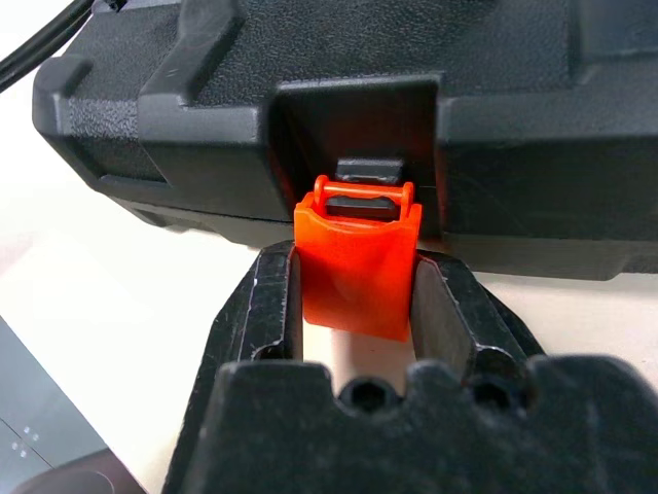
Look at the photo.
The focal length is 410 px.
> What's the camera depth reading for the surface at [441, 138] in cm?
~7.3 cm
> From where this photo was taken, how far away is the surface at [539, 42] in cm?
~7.4 cm
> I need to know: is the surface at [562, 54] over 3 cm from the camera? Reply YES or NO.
YES
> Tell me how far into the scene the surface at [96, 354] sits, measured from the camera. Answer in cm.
~14.8 cm
